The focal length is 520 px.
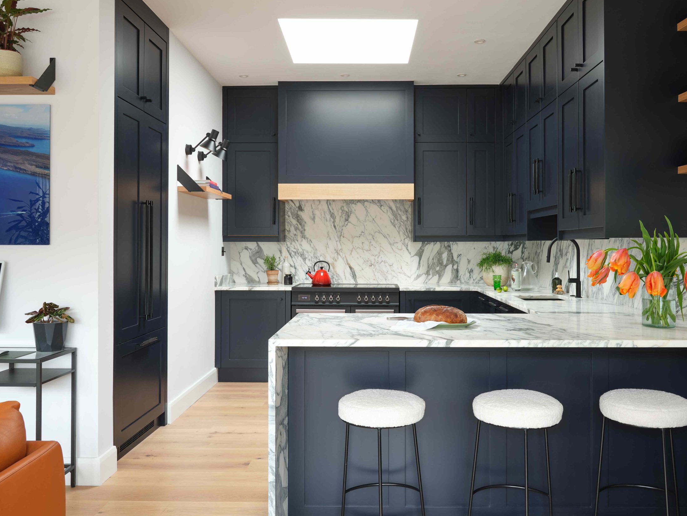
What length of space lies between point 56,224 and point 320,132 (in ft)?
8.49

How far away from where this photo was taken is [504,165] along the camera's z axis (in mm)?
4756

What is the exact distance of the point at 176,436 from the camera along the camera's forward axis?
11.5 ft

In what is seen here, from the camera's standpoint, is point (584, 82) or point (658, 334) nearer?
point (658, 334)

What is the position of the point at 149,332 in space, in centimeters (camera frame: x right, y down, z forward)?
(-123, 47, 338)

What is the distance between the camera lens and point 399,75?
14.9ft

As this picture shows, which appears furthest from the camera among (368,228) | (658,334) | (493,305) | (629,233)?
(368,228)

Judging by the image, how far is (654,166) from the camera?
255cm

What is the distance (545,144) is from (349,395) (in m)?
2.36

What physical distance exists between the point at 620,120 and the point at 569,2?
3.12 ft

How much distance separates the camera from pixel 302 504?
2389 millimetres

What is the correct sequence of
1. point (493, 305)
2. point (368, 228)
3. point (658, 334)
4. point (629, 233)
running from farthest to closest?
point (368, 228)
point (493, 305)
point (629, 233)
point (658, 334)

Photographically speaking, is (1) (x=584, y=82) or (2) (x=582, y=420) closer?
(2) (x=582, y=420)

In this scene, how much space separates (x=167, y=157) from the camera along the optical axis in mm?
3619

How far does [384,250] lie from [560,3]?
284 centimetres

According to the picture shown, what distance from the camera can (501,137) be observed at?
15.7ft

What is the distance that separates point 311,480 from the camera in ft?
7.84

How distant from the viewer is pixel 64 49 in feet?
9.03

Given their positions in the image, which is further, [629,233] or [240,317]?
[240,317]

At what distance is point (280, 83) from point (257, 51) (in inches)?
32.1

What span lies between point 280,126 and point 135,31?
1.79 metres

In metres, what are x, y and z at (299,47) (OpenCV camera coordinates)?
(-0.35, -1.65, 4.05)

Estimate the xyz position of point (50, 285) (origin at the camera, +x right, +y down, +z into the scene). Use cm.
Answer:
(-152, 14, 277)
